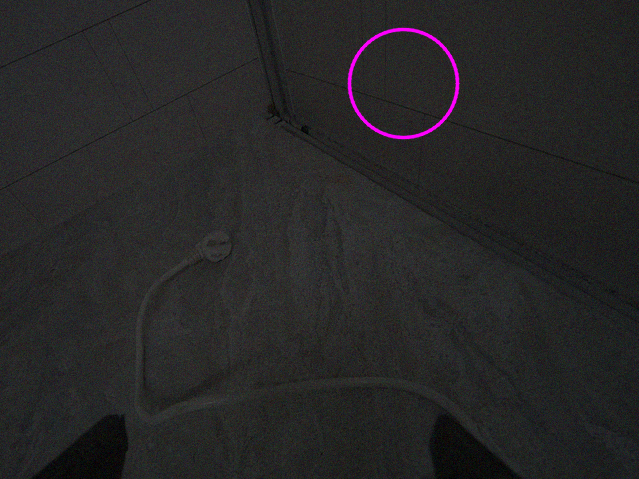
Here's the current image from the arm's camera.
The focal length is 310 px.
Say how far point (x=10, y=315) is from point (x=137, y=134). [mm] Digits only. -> 308
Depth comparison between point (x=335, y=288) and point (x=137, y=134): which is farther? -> point (x=137, y=134)
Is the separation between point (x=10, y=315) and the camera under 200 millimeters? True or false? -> False
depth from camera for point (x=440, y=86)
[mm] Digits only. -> 342
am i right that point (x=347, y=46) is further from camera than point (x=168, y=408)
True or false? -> True
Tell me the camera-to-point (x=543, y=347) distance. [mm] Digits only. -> 232
